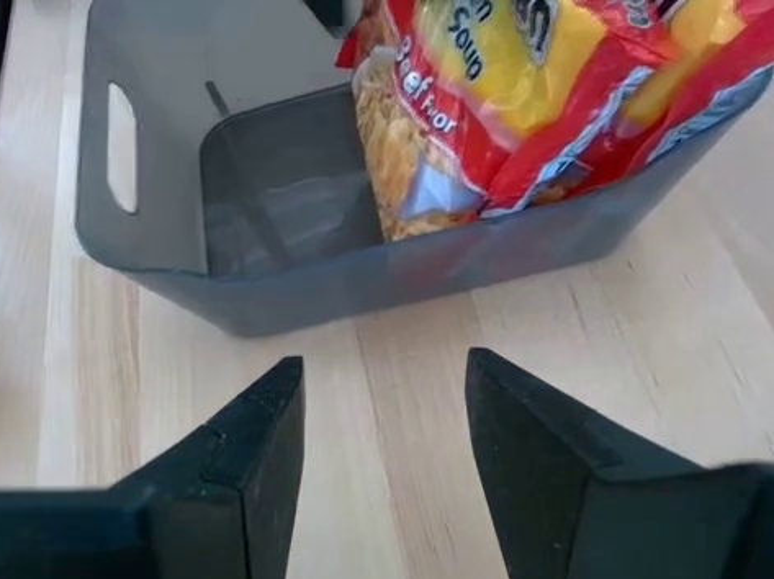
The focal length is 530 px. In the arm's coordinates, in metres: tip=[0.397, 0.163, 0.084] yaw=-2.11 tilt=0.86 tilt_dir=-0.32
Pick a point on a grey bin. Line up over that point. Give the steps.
Grey bin: at (297, 246)
Going straight down, the gripper lands at: (421, 457)
Gap right in the image ≈ -0.046 m
Gap up in the image ≈ 0.091 m
Image right, in the arm's axes = (cos(yaw), sin(yaw)) = (cos(-2.11), sin(-2.11)) = (-0.513, -0.858)
Image up, in the arm's axes = (-sin(yaw), cos(yaw)) = (0.858, -0.513)
Move = gap right · image right + gap up · image up = -0.046 · (-0.513, -0.858) + 0.091 · (0.858, -0.513) = (0.102, -0.007) m
New position = tip + move = (0.397, 0.163) + (0.102, -0.007) = (0.499, 0.156) m
Length of the move = √(0.102² + (-0.007)²) = 0.102 m
Lined up already (within 0.02 m)? 0.102 ≥ 0.02, so no
